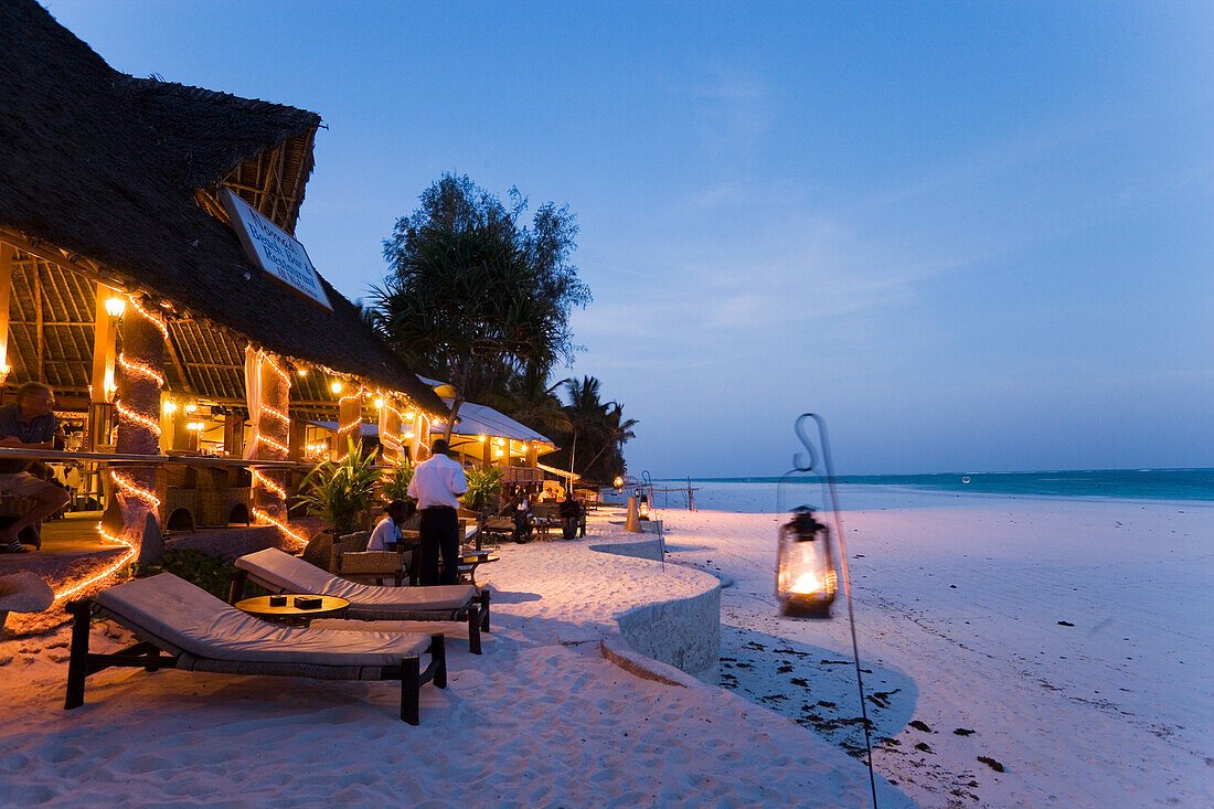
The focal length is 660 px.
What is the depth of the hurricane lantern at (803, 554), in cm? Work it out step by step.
Opposite edges: (808, 506), (802, 617)
True size ≈ 39.8 cm
Size in the image = √((808 − 802)² + (617 − 506)²) = 111 px
Depth = focal length × true size ÷ size in the image = 660 × 39.8 ÷ 111 = 236.6 cm
